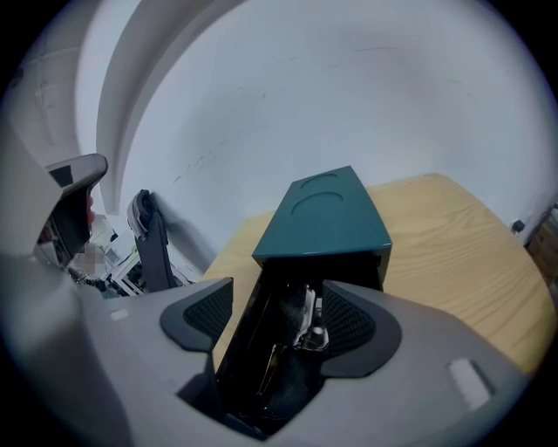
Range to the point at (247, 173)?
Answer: approximately 36.5 cm
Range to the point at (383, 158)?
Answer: approximately 23.8 cm
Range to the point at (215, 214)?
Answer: approximately 50.9 cm
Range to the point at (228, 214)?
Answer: approximately 48.6 cm
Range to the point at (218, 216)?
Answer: approximately 51.1 cm
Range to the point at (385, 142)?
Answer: approximately 21.8 cm
